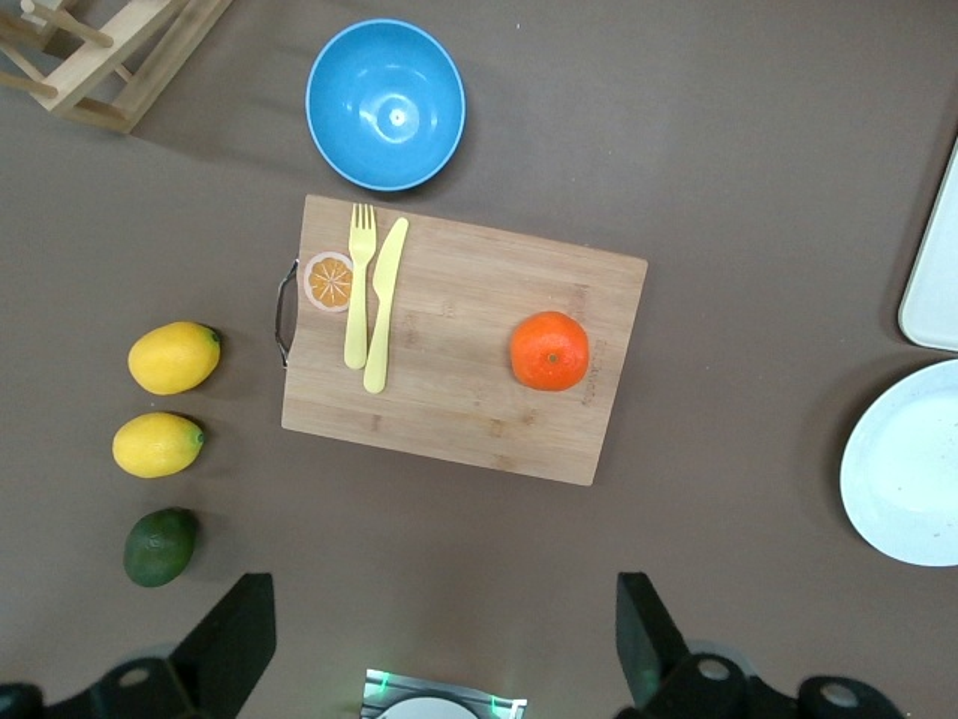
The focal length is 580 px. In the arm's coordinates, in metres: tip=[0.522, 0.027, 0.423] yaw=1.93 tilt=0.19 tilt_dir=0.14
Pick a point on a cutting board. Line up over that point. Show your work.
Cutting board: pixel (454, 405)
Spot straight below the gripper: (490, 312)
Gap right in the image ≈ -0.039 m
Gap up in the image ≈ -0.094 m
Image right, in the arm's axes = (cos(yaw), sin(yaw)) = (cos(1.93), sin(1.93)) = (-0.352, 0.936)
Image up, in the arm's axes = (-sin(yaw), cos(yaw)) = (-0.936, -0.352)
Move = gap right · image right + gap up · image up = -0.039 · (-0.352, 0.936) + (-0.094) · (-0.936, -0.352) = (0.102, -0.003) m
Goal = tip + move = (0.522, 0.027) + (0.102, -0.003) = (0.624, 0.024) m
Length of the move = √(0.102² + (-0.003)²) = 0.102 m
Lined up to begin with (within 0.02 m)? 0.102 ≥ 0.02, so no
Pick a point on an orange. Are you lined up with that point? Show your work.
Orange: pixel (550, 343)
Spot straight below the gripper: (490, 312)
Gap right in the image ≈ 0.053 m
Gap up in the image ≈ -0.018 m
Image right, in the arm's axes = (cos(yaw), sin(yaw)) = (cos(1.93), sin(1.93)) = (-0.352, 0.936)
Image up, in the arm's axes = (-sin(yaw), cos(yaw)) = (-0.936, -0.352)
Move = gap right · image right + gap up · image up = 0.053 · (-0.352, 0.936) + (-0.018) · (-0.936, -0.352) = (-0.002, 0.056) m
Goal = tip + move = (0.522, 0.027) + (-0.002, 0.056) = (0.520, 0.083) m
Length of the move = √((-0.002)² + 0.056²) = 0.056 m
Lined up (within 0.02 m)? 0.056 ≥ 0.02, so no
